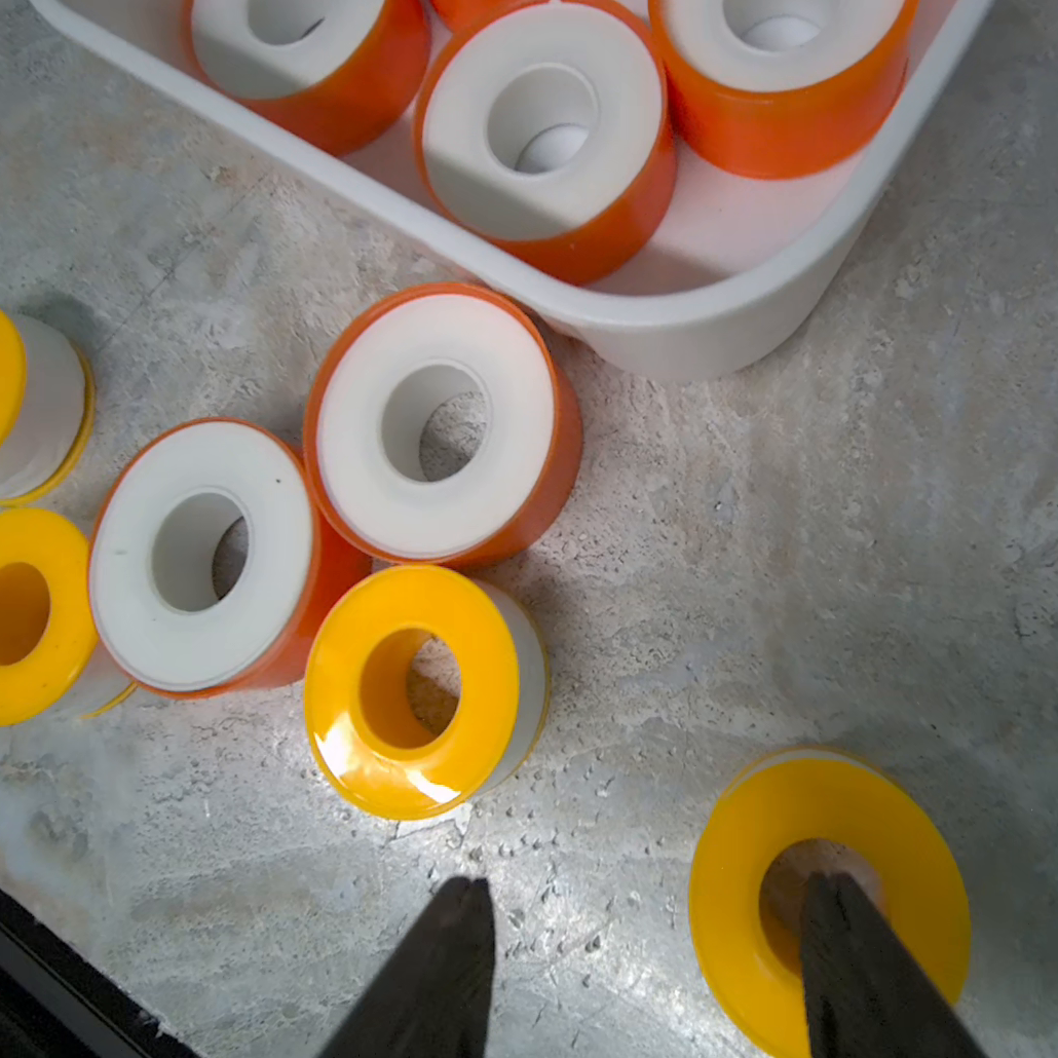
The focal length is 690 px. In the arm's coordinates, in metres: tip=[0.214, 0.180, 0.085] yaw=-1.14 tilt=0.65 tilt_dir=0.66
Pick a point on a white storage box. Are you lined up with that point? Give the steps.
White storage box: pixel (712, 297)
Going straight down, the gripper lands at: (690, 792)
Error right in the picture ≈ 0.009 m
Error up in the picture ≈ 0.092 m
Picture right, in the arm's axes = (cos(yaw), sin(yaw)) = (cos(-1.14), sin(-1.14)) = (0.418, -0.909)
Picture up, in the arm's axes = (-sin(yaw), cos(yaw)) = (0.909, 0.418)
Move = error right × picture right + error up × picture up = 0.009 × (0.418, -0.909) + 0.092 × (0.909, 0.418) = (0.087, 0.030) m
Target = tip + move = (0.214, 0.180) + (0.087, 0.030) = (0.301, 0.210) m
Distance to move = √(0.087² + 0.030²) = 0.092 m
Lined up (within 0.02 m)? 0.092 ≥ 0.02, so no
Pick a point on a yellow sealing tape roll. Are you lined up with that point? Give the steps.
Yellow sealing tape roll: pixel (807, 793)
Going straight down, the gripper lands at: (690, 792)
Error right in the picture ≈ 0.027 m
Error up in the picture ≈ 0.005 m
Picture right, in the arm's axes = (cos(yaw), sin(yaw)) = (cos(-1.14), sin(-1.14)) = (0.418, -0.909)
Picture up, in the arm's axes = (-sin(yaw), cos(yaw)) = (0.909, 0.418)
Move = error right × picture right + error up × picture up = 0.027 × (0.418, -0.909) + 0.005 × (0.909, 0.418) = (0.016, -0.022) m
Target = tip + move = (0.214, 0.180) + (0.016, -0.022) = (0.230, 0.158) m
Distance to move = √(0.016² + (-0.022)²) = 0.027 m
Lined up (within 0.02 m)? 0.027 ≥ 0.02, so no
